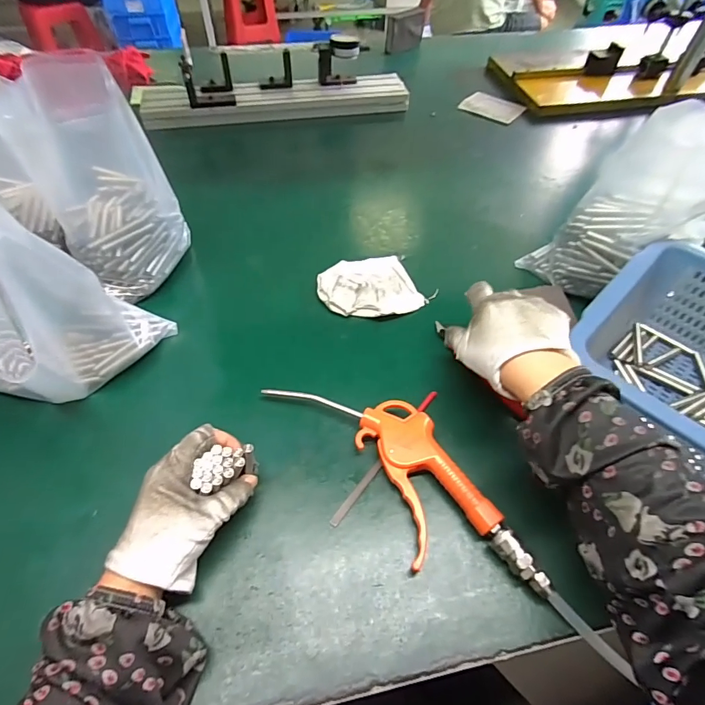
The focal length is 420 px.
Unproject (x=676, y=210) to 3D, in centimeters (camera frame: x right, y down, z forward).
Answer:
(33.7, -14.8, 43.8)

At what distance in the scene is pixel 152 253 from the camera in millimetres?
472

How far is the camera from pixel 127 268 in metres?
0.461

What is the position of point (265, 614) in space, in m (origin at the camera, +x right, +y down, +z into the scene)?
(-0.063, 0.191, 0.307)

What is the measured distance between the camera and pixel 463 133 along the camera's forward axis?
2.633 feet

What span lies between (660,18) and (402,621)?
1.208 m

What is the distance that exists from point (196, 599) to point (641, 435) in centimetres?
32.9

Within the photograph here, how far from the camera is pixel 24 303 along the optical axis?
0.901ft

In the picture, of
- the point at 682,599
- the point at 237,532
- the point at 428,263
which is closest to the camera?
the point at 682,599

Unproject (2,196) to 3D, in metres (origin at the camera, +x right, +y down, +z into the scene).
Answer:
(-0.398, -0.177, 0.479)

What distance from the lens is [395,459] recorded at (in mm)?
357

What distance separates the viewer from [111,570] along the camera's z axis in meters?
0.277

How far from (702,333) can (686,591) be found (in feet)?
1.070

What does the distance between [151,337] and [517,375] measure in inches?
14.08

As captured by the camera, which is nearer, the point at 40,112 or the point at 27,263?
the point at 27,263

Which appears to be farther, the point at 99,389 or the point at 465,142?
the point at 465,142

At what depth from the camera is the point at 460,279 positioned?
53.8cm

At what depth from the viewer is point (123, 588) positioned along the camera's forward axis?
27.0 cm

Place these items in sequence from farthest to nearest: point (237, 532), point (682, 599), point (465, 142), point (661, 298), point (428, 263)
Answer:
point (465, 142), point (428, 263), point (661, 298), point (237, 532), point (682, 599)

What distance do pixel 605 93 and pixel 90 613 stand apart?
4.097 ft

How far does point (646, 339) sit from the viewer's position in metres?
0.467

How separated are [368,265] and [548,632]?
1.332 feet

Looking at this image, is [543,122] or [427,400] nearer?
[427,400]
